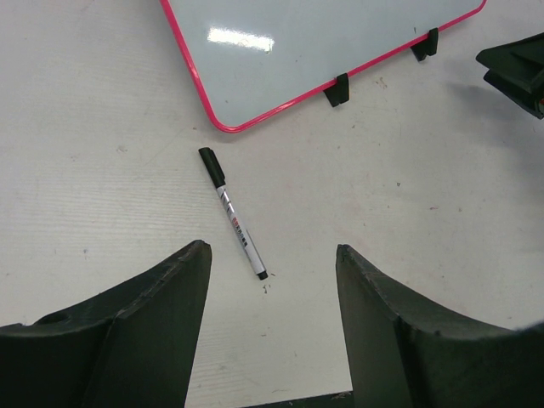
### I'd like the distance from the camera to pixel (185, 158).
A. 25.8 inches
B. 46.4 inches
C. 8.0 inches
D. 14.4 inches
D

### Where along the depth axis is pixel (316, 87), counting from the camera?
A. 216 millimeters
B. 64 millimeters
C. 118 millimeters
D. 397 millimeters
D

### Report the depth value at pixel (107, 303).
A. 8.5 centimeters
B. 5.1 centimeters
A

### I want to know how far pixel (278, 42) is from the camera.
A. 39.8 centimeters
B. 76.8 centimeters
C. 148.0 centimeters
A

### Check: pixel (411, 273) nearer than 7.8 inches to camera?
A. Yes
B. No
B

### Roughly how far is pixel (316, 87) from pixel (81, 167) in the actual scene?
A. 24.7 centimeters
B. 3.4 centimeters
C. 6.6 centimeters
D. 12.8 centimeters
A

